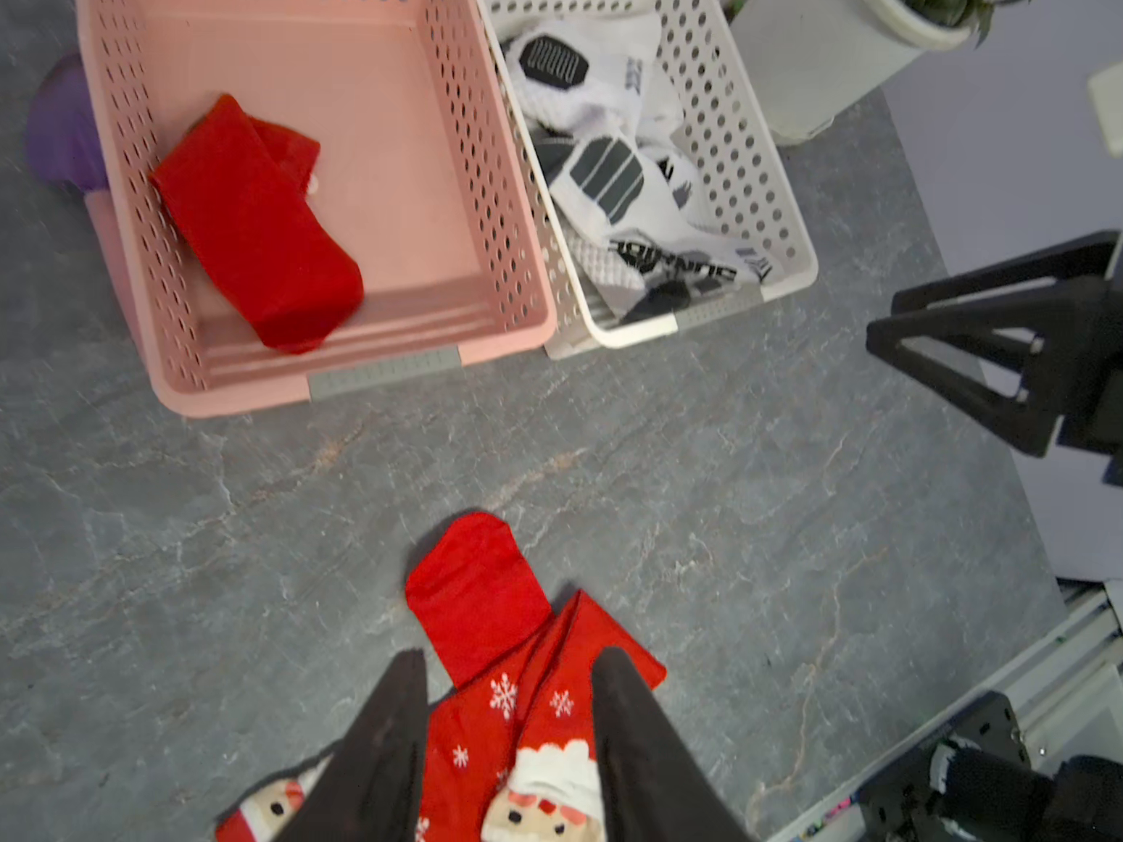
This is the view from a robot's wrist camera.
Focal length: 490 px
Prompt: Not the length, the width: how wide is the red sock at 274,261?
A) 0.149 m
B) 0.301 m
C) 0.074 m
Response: C

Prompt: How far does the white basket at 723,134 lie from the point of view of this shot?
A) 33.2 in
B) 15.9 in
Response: B

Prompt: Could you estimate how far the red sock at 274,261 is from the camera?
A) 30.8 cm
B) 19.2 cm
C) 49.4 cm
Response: A

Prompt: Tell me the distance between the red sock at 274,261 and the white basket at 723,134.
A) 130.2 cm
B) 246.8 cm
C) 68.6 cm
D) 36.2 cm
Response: D

